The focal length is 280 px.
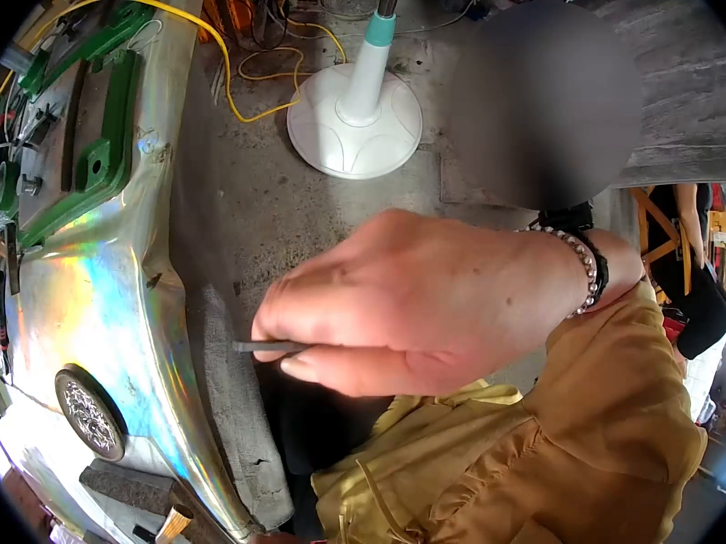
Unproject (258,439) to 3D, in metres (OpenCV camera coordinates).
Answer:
(-0.121, 0.192, 0.261)

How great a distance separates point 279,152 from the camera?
67.4cm

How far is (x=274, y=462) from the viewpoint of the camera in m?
0.27

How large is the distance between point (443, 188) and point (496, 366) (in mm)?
741

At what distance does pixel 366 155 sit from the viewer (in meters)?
0.66

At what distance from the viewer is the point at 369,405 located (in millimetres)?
306

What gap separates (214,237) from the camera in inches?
13.18

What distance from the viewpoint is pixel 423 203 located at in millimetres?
760

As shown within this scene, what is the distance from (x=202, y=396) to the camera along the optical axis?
8.95 inches

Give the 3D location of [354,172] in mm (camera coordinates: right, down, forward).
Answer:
(-23, -252, 675)

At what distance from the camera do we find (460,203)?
30.46 inches

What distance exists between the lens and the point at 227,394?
24.7cm

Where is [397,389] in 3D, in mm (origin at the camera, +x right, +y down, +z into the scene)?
(12, 40, 90)

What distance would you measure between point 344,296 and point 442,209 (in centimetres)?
76.7
